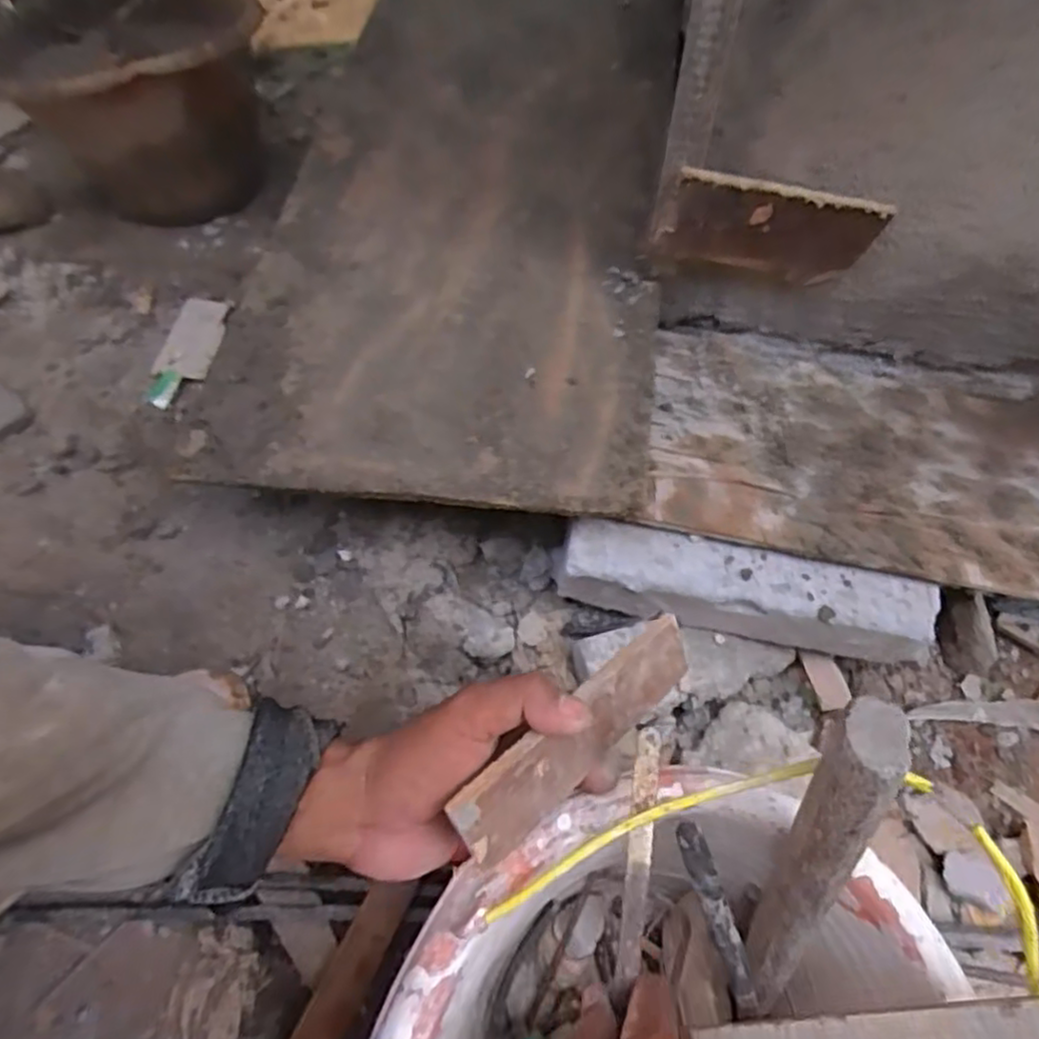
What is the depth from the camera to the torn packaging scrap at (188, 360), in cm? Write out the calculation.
Edges: (214, 300), (160, 410)
Real size parallel to the image plane ~ 12.8 cm
Size in pixels = sqrt((214 - 160)**2 + (410 - 300)**2) = 123 px
Focal length ~ 680 px
Distance = focal length * real size / size in pixels = 680 * 12.8 / 123 = 70.8 cm
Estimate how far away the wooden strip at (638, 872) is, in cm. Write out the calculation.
Edges: (653, 727), (621, 1017)
Real size parallel to the image plane ~ 14.4 cm
Size in pixels = sqrt((653 - 621)**2 + (1017 - 727)**2) = 292 px
Distance = focal length * real size / size in pixels = 680 * 14.4 / 292 = 33.5 cm
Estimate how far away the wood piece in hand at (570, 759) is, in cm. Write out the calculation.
Edges: (463, 842), (681, 645)
Real size parallel to the image plane ~ 14.6 cm
Size in pixels = sqrt((681 - 463)**2 + (842 - 645)**2) = 294 px
Distance = focal length * real size / size in pixels = 680 * 14.6 / 294 = 33.8 cm
